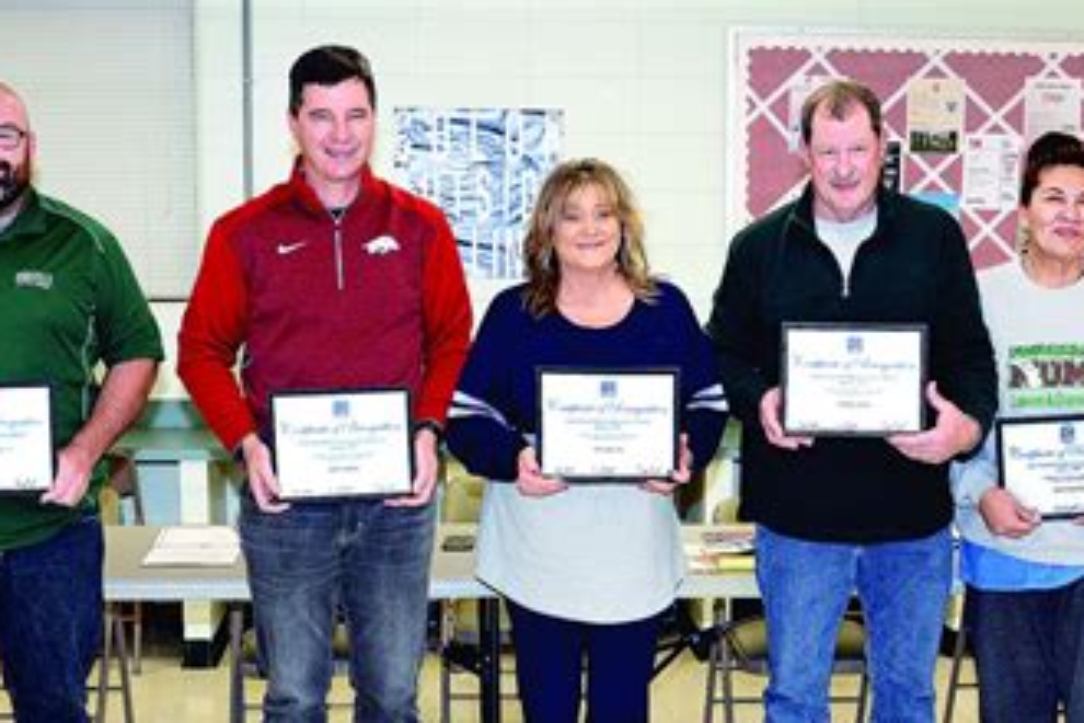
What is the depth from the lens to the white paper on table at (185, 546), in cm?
441.8
